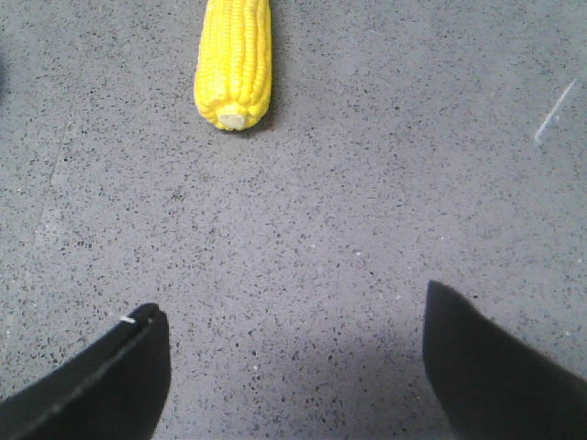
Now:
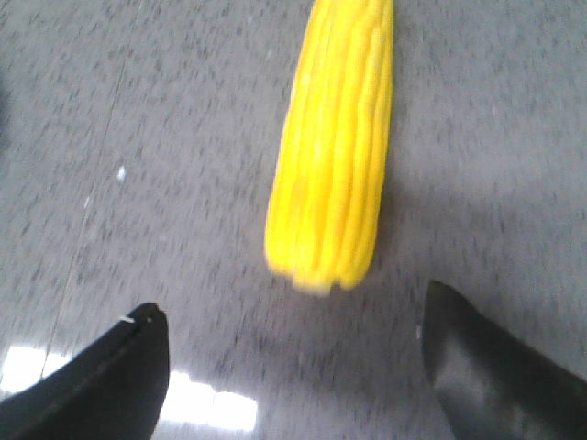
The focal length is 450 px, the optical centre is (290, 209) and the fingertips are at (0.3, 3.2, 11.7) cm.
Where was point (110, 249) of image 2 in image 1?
[87, 140]
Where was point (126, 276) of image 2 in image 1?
[100, 151]
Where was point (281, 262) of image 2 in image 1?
[205, 102]
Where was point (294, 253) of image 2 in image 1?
[211, 88]
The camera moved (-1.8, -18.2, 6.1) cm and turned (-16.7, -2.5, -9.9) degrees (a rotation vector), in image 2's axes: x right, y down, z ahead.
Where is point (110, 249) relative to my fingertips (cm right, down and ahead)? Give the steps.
Same point in image 1: (87, 140)
Lens distortion: small
Corrected for the turn = (87, 140) rotated by (16.7, 2.5, 9.9) degrees = (118, -38)
Disparity in y = -38 - 249 = -287 px
Pixels from centre = -38 - 209 = -247 px
Depth = (focal length * move down - pixels from centre * move ahead) / disparity = (450 * (-18.2) - (-247) * 6.1) / (-287) = (-8190 - (-1506.7)) / (-287) = -6683.3 / (-287) = 23.3 cm
Right of the camera = (x - centre x) * depth / focal length = (110 - 290) * 23.3 / 450 = -9.3 cm
Down from the camera = (y - centre y) * depth / focal length = (249 - 209) * 23.3 / 450 = 2.1 cm
From the fingertips = (right, down, depth) - fingertips = (-9.3, 2.1, 23.3) - (0.3, 3.2, 11.7) = (-9.6, -1.1, 11.6) cm
Would the fingertips close on that exact spot? no
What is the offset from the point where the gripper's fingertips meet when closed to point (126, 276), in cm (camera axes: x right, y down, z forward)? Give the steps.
Same point in image 1: (100, 151)
Lens distortion: small
Corrected for the turn = (100, 151) rotated by (16.7, 2.5, 9.9) degrees = (131, -23)
Disparity in y = -23 - 276 = -299 px
Pixels from centre = -23 - 209 = -232 px
Depth = (focal length * move down - pixels from centre * move ahead) / disparity = (450 * (-18.2) - (-232) * 6.1) / (-299) = (-8190 - (-1415.2)) / (-299) = -6774.8 / (-299) = 22.7 cm
Right of the camera = (x - centre x) * depth / focal length = (126 - 290) * 22.7 / 450 = -8.3 cm
Down from the camera = (y - centre y) * depth / focal length = (276 - 209) * 22.7 / 450 = 3.4 cm
From the fingertips = (right, down, depth) - fingertips = (-8.3, 3.4, 22.7) - (0.3, 3.2, 11.7) = (-8.6, 0.2, 11.0) cm
Would the fingertips close on that exact spot? no
